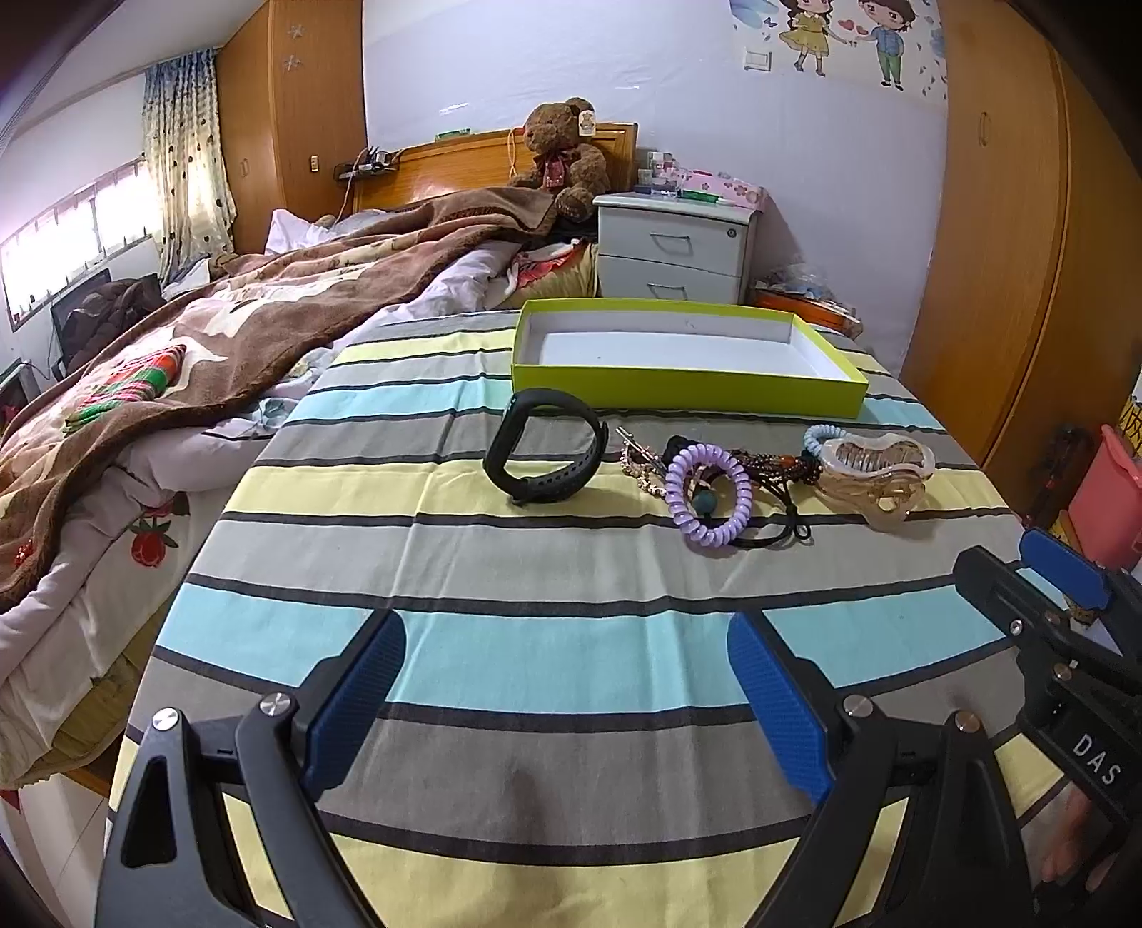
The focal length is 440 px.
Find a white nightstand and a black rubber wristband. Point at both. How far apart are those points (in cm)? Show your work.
White nightstand: at (660, 249), depth ~ 98.6 cm
Black rubber wristband: at (564, 481), depth ~ 22.9 cm
Difference in the image plane ~ 66.2 cm
Depth difference = 98.6 - 22.9 = 75.7 cm
Total distance = sqrt(difference in the image plane**2 + depth difference**2) = sqrt(66.2**2 + 75.7**2) = 100.6 cm
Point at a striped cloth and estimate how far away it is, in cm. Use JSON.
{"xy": [569, 759], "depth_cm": 13.6}
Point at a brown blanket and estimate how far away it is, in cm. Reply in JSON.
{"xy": [243, 330], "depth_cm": 61.9}
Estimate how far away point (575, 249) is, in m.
1.08
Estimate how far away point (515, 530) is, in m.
0.22
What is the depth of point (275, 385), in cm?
48.9
